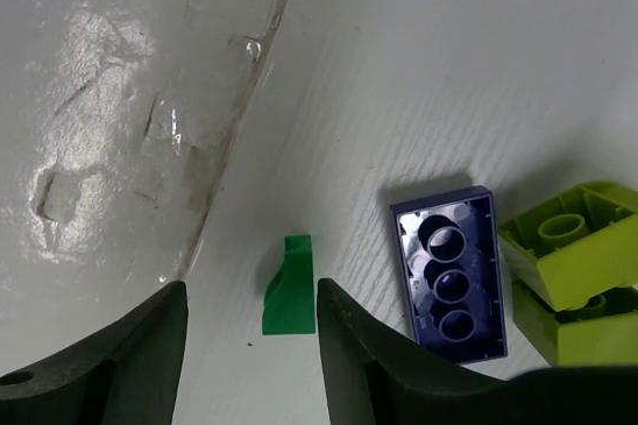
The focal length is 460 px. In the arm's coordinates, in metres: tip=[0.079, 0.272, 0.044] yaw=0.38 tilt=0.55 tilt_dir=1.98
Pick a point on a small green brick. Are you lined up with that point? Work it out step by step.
Small green brick: at (289, 290)
Spot straight below the gripper: (255, 264)
Gap right in the picture ≈ 0.012 m
Gap up in the picture ≈ -0.004 m
Picture right, in the arm's axes = (cos(yaw), sin(yaw)) = (cos(0.38), sin(0.38)) = (0.929, 0.371)
Picture up, in the arm's axes = (-sin(yaw), cos(yaw)) = (-0.371, 0.929)
Move = gap right · picture right + gap up · picture up = 0.012 · (0.929, 0.371) + (-0.004) · (-0.371, 0.929) = (0.013, 0.001) m
Target = tip + move = (0.079, 0.272) + (0.013, 0.001) = (0.092, 0.273) m
Distance to move = √(0.013² + 0.001²) = 0.013 m
Lined up (within 0.02 m)? 0.013 < 0.02, so yes
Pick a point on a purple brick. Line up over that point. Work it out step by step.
Purple brick: at (452, 275)
Spot straight below the gripper: (255, 264)
Gap right in the picture ≈ 0.068 m
Gap up in the picture ≈ 0.000 m
Picture right, in the arm's axes = (cos(yaw), sin(yaw)) = (cos(0.38), sin(0.38)) = (0.929, 0.371)
Picture up, in the arm's axes = (-sin(yaw), cos(yaw)) = (-0.371, 0.929)
Move = gap right · picture right + gap up · picture up = 0.068 · (0.929, 0.371) + 0.000 · (-0.371, 0.929) = (0.063, 0.025) m
Target = tip + move = (0.079, 0.272) + (0.063, 0.025) = (0.142, 0.297) m
Distance to move = √(0.063² + 0.025²) = 0.068 m
Lined up to begin with (within 0.02 m)? 0.068 ≥ 0.02, so no
